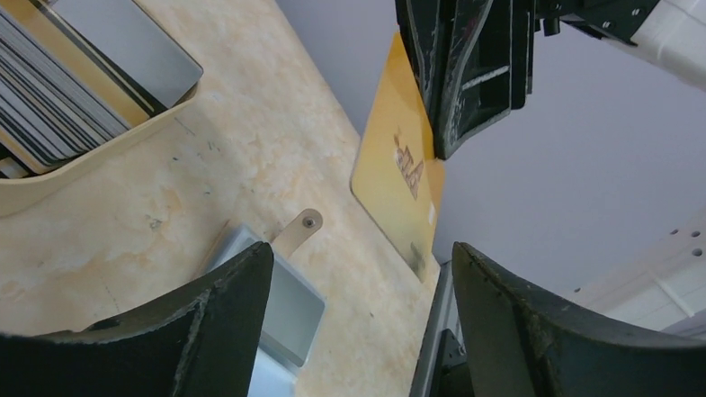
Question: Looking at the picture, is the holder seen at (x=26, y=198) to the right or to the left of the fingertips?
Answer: left

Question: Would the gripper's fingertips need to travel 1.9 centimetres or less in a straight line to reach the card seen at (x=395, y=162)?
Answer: no

